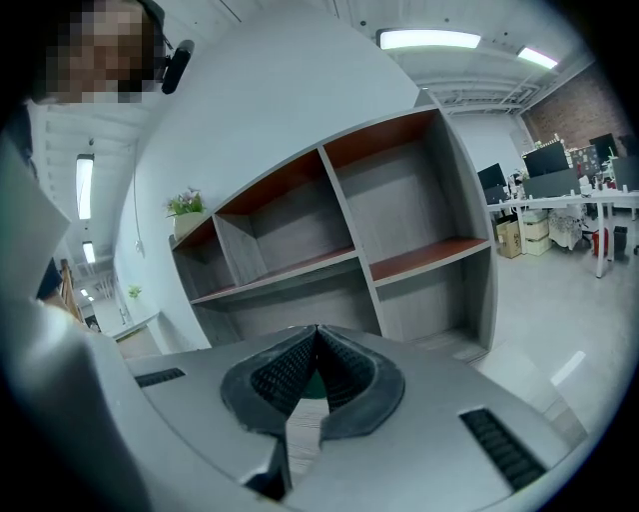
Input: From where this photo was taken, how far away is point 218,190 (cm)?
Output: Approx. 48.6 cm
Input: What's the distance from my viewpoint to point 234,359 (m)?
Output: Approx. 0.058 m
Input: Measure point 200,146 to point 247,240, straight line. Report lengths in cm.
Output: Approx. 55.1 cm
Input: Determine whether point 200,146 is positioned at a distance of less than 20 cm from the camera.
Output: No
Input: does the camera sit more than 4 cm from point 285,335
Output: Yes
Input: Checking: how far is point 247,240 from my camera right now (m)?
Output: Approx. 0.427 m
